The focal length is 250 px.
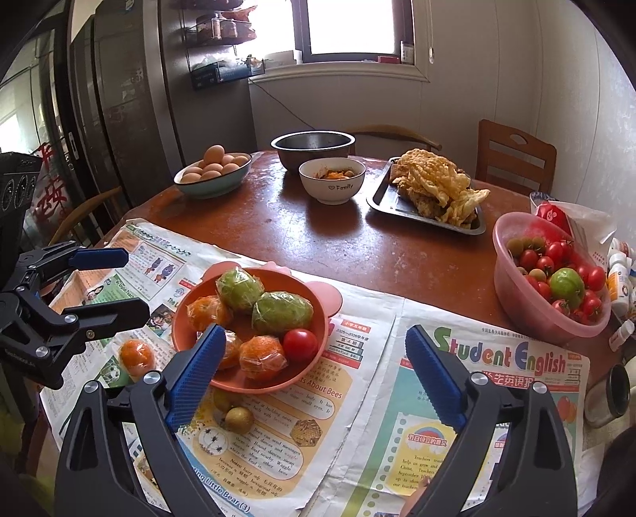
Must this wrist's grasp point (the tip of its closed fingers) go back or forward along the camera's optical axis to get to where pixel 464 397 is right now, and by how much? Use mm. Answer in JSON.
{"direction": "back", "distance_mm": 66}

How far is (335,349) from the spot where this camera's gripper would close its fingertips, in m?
0.099

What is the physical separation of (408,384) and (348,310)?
0.325ft

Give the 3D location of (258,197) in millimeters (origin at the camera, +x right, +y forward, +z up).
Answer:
(-112, 459, 129)

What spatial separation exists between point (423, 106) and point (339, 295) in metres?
1.126

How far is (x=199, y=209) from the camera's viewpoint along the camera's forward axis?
17.40 inches

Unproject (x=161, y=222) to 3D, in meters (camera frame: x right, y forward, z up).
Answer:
(-0.310, 0.419, 0.080)

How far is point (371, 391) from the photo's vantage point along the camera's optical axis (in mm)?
183

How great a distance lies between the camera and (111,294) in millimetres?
276

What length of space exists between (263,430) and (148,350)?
0.451 feet

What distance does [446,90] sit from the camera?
800 millimetres

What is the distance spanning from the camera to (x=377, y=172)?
524 mm

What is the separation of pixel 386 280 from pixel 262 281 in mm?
143

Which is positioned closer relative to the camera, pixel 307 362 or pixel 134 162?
pixel 307 362

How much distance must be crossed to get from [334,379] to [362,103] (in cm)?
119.6

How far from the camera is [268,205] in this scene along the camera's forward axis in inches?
16.82

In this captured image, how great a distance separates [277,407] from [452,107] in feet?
4.195

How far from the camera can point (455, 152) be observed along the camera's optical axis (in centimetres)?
97.6

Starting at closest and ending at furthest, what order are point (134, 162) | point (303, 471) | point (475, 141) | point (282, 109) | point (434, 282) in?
1. point (303, 471)
2. point (434, 282)
3. point (134, 162)
4. point (475, 141)
5. point (282, 109)

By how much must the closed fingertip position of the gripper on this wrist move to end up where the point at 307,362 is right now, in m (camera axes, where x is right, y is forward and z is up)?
(-0.007, 0.056, -0.044)

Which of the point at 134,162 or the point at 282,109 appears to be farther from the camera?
the point at 282,109

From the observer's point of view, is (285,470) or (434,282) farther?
(434,282)

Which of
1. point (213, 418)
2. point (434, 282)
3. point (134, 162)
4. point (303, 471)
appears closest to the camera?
point (303, 471)

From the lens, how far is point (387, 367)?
0.198 meters

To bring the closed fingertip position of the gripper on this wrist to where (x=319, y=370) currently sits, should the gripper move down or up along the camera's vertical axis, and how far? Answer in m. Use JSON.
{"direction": "down", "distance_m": 0.059}

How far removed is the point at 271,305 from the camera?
0.208 m

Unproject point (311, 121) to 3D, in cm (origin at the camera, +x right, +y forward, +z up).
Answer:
(-2.2, 111.4, 73.0)
